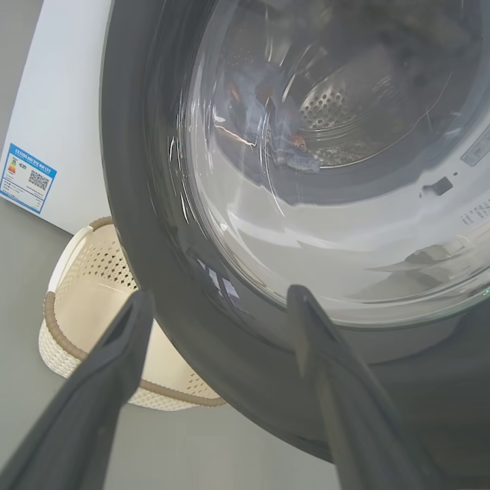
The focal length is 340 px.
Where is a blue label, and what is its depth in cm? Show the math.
Position in the image: (26, 178)
Edges: (3, 168), (48, 191)
Size in pixels = sqrt((48 - 3)**2 + (191 - 168)**2) = 51 px
True size ~ 7.2 cm
Distance from the camera = focal length * true size / size in pixels = 340 * 7.2 / 51 = 48.0 cm
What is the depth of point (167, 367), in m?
0.555
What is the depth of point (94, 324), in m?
0.539
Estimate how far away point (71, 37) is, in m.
0.351
